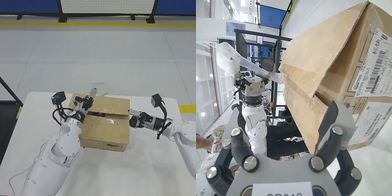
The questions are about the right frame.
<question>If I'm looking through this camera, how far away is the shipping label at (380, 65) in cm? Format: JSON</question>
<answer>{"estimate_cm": 12.8}</answer>
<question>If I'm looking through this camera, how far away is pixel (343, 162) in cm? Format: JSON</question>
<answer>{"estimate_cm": 7.3}</answer>
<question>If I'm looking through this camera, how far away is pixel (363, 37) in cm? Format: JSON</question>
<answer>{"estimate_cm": 10.4}</answer>
